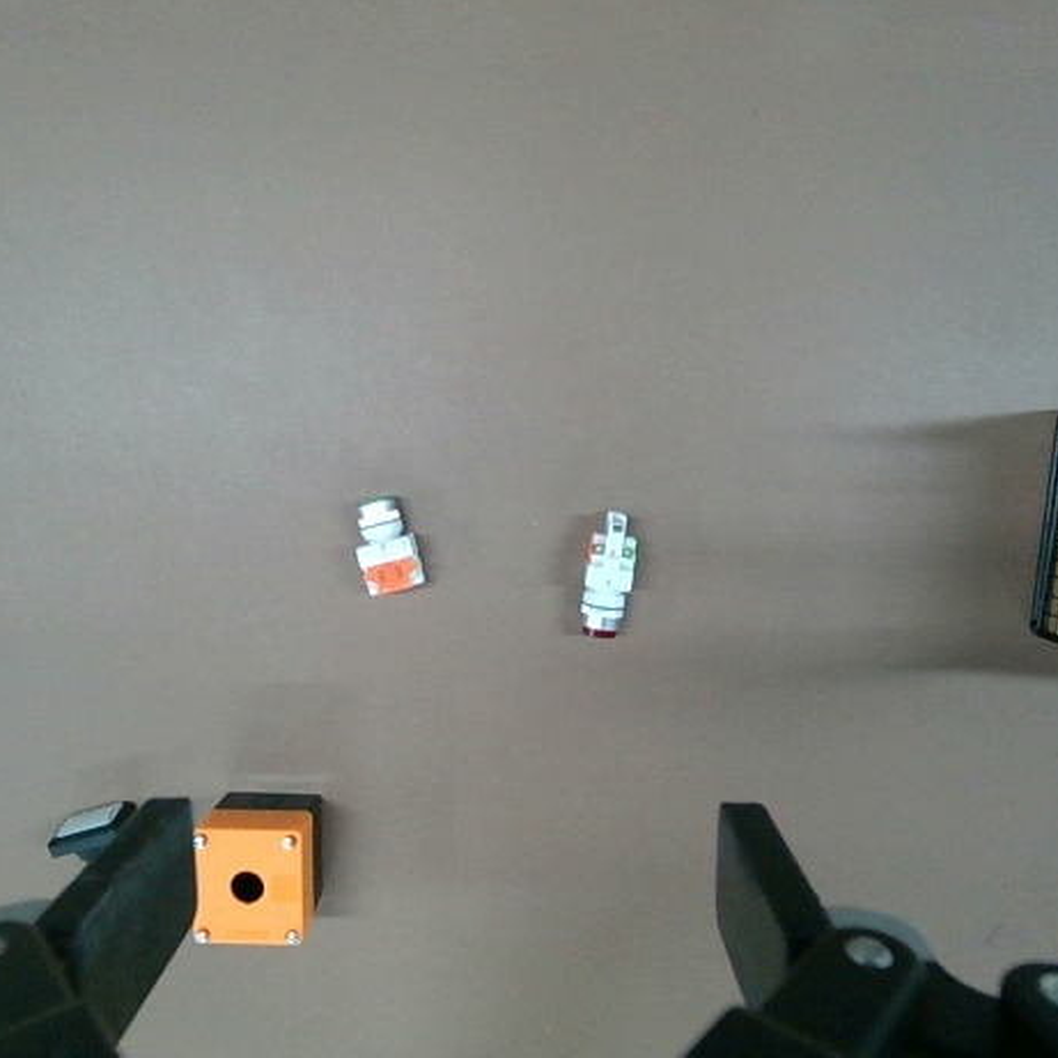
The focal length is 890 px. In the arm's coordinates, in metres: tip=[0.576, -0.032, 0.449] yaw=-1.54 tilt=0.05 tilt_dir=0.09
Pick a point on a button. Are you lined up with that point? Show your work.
Button: at (613, 579)
Going straight down, the gripper lands at: (501, 584)
Error right in the picture ≈ 0.074 m
Error up in the picture ≈ 0.006 m
Picture right, in the arm's axes = (cos(yaw), sin(yaw)) = (cos(-1.54), sin(-1.54)) = (0.031, -1.000)
Picture up, in the arm's axes = (-sin(yaw), cos(yaw)) = (1.000, 0.031)
Move = error right × picture right + error up × picture up = 0.074 × (0.031, -1.000) + 0.006 × (1.000, 0.031) = (0.008, -0.074) m
Goal = tip + move = (0.576, -0.032) + (0.008, -0.074) = (0.584, -0.106) m
Length of the move = √(0.008² + (-0.074)²) = 0.074 m
Lined up (within 0.02 m)? 0.074 ≥ 0.02, so no
